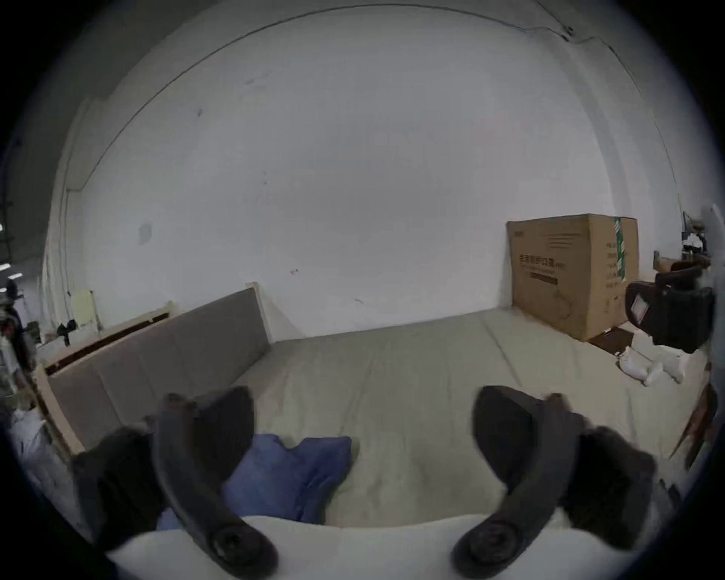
1. Depth of the surface at (228, 185) from the viewer (mm)? Use a full sentence.
The distance between the lens and the surface at (228, 185) is 1050 mm.
2. Find the distance between the surface at (290, 157) and the camera. [mm] Use a full sentence.
From where the picture was taken, the surface at (290, 157) is about 1016 mm away.
3. How far away does the surface at (545, 261) sit from the point where this was shot (mm)? Use a full sentence.
As far as I can tell, the surface at (545, 261) is 758 mm from the camera.
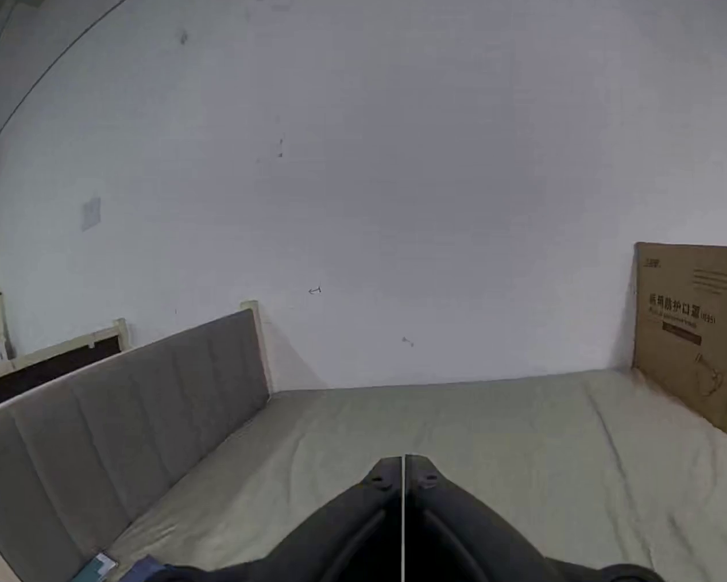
4. Depth of the surface at (502, 351) from the viewer (mm)? Use a full sentence.
The distance between the lens and the surface at (502, 351) is 1112 mm.
5. Find the distance between the surface at (362, 451) and the camera. [mm] Use a full sentence.
From where the picture was taken, the surface at (362, 451) is about 768 mm away.
6. How far away does the surface at (254, 318) sit from the point where this was shot (mm)? Use a full sentence.
As far as I can tell, the surface at (254, 318) is 1256 mm from the camera.
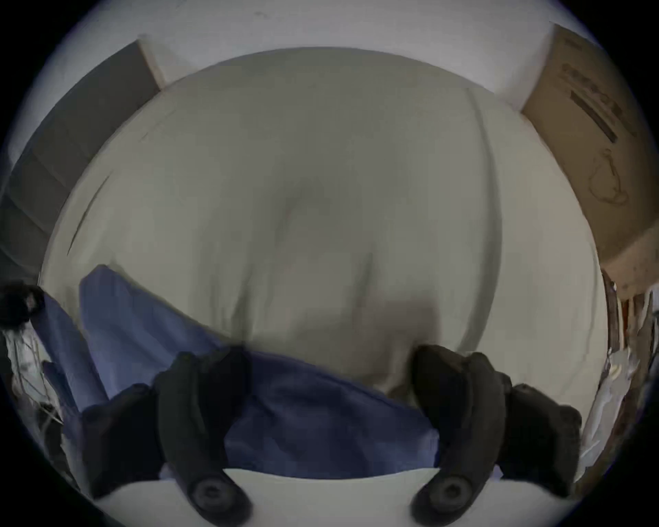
7. Depth of the surface at (315, 108) from the viewer (mm)? Use a full sentence.
The distance between the lens and the surface at (315, 108) is 129 mm.
8. Find the distance between the surface at (456, 117) and the camera. [mm] Use a full sentence.
From where the picture was taken, the surface at (456, 117) is about 140 mm away.
9. How far away does the surface at (436, 219) sit from the point where this was shot (mm)? Use a full sentence.
As far as I can tell, the surface at (436, 219) is 96 mm from the camera.
